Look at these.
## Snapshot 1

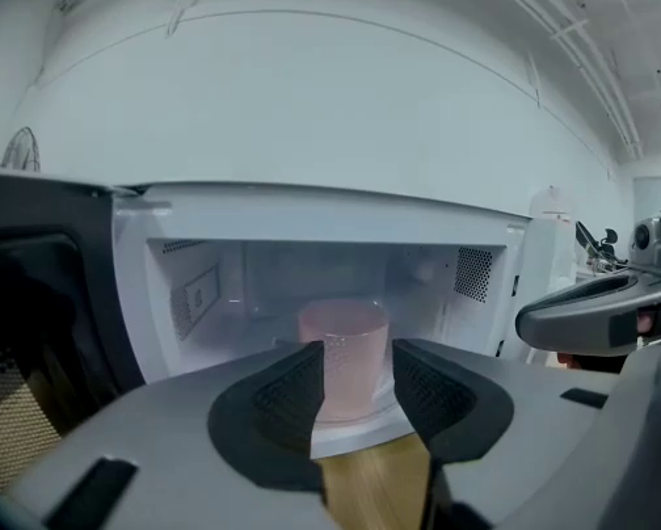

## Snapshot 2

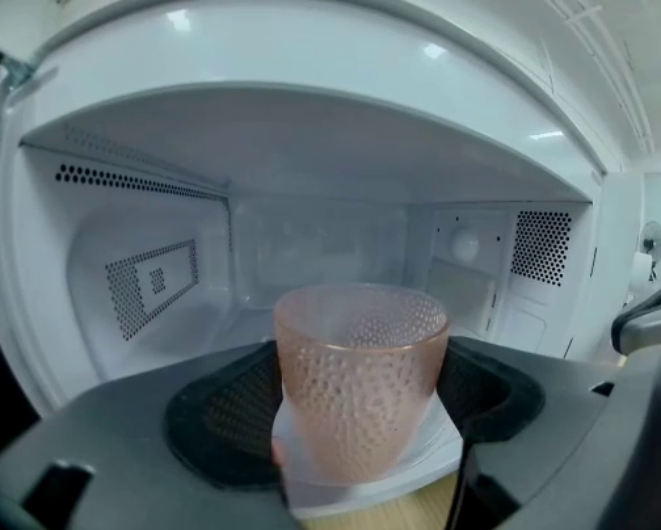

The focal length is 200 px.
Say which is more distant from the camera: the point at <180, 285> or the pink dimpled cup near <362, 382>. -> The point at <180, 285>.
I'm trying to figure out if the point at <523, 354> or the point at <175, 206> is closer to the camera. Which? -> The point at <523, 354>.
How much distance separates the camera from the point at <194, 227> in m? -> 0.204 metres.
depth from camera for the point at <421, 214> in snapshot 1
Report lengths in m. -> 0.112 metres.
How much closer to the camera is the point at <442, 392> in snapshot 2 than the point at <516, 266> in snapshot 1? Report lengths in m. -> 0.078 metres.
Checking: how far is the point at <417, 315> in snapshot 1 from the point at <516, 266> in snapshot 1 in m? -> 0.169 metres.
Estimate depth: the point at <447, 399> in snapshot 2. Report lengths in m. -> 0.066 metres.
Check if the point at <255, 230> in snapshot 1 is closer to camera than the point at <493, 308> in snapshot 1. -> Yes.
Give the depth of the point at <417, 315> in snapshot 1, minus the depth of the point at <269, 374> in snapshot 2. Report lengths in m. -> 0.218 metres.
